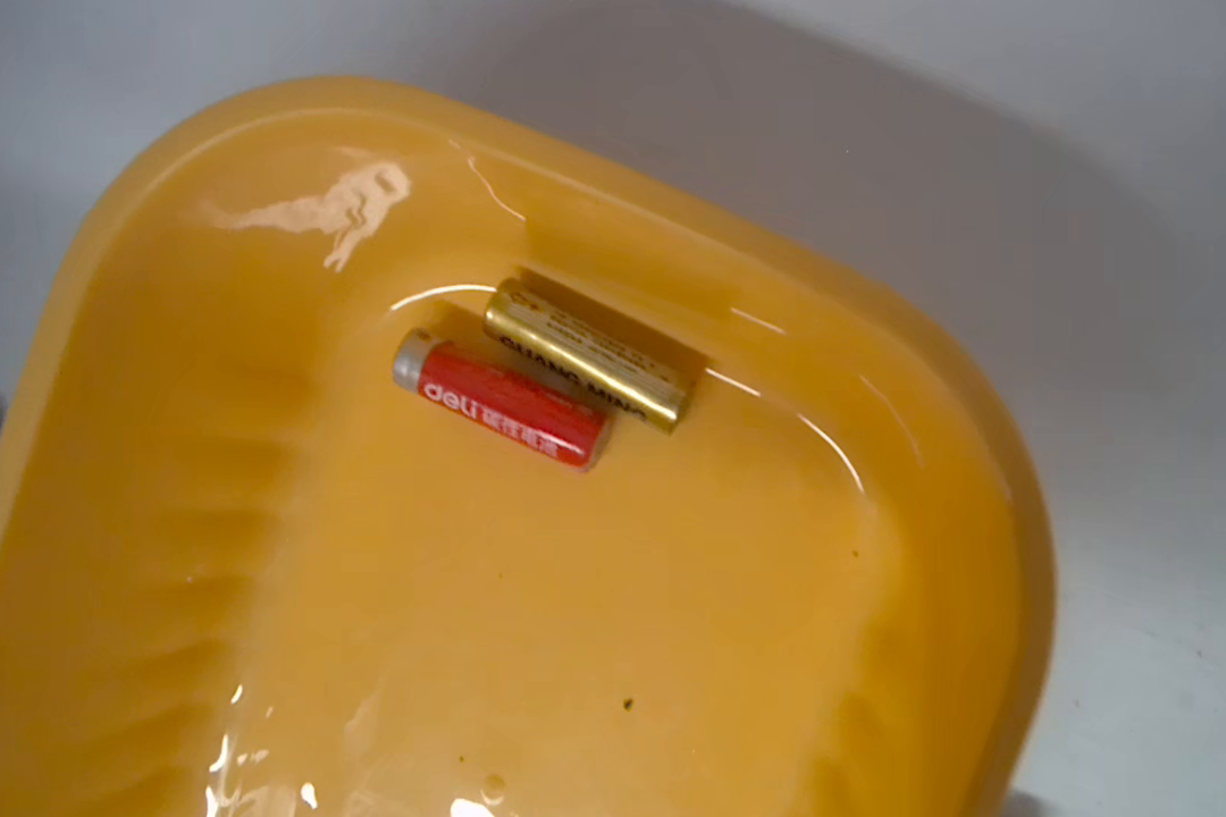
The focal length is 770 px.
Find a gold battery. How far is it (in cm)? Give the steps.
Position in the image: (527, 322)
Opposite edges: (488, 301), (683, 409)
Apparent span = sqrt((683 - 488)^2 + (409 - 301)^2) = 223 px
Actual span ≈ 4.7 cm
Depth = focal length * actual span / apparent span = 770 * 4.7 / 223 = 16.2 cm
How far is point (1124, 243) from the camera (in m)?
0.173
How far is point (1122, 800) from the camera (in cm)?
17.9
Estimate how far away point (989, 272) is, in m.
0.174
